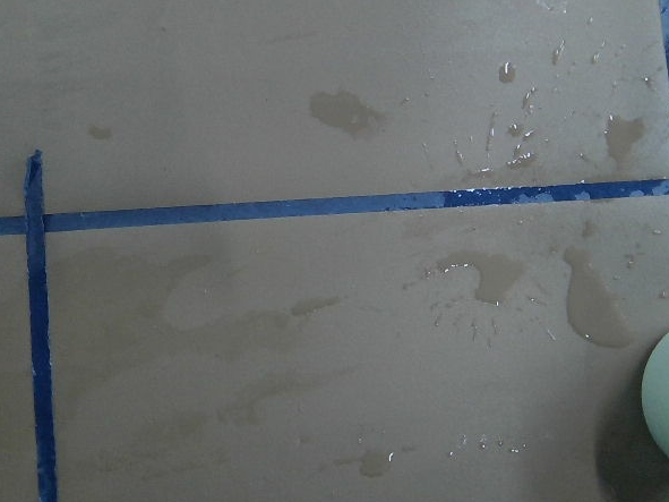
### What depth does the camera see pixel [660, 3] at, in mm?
Estimated at 336 millimetres.

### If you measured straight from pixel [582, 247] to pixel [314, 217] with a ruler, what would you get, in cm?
About 16.7 centimetres.

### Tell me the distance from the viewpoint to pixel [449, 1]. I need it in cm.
The camera is 32.3 centimetres from pixel [449, 1].

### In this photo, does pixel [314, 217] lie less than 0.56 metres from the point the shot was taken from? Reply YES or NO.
YES

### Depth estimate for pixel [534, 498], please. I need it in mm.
It's about 315 millimetres away.

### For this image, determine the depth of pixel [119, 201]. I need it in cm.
Roughly 30.0 centimetres from the viewpoint.

